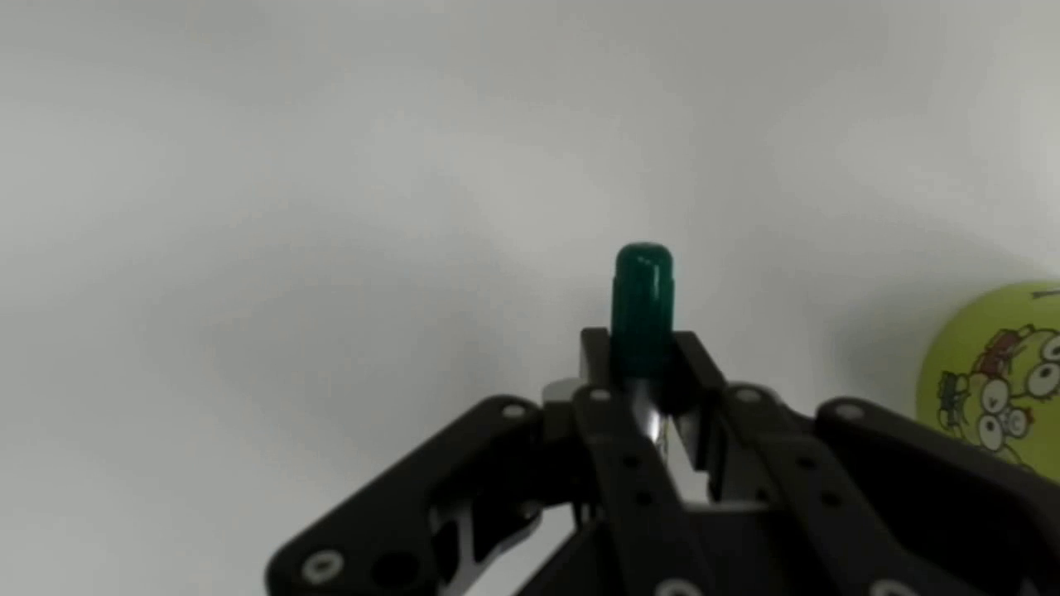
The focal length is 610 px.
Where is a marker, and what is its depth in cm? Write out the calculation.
Location: (642, 292)
Endpoints: (611, 347), (669, 349)
Apparent size = sqrt((669 - 611)^2 + (349 - 347)^2) = 58 px
Physical size ≈ 1.5 cm
Depth = focal length * physical size / apparent size = 610 * 1.5 / 58 = 15.8 cm
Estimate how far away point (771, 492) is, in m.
0.096
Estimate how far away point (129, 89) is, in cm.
22.4
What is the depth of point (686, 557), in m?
0.075
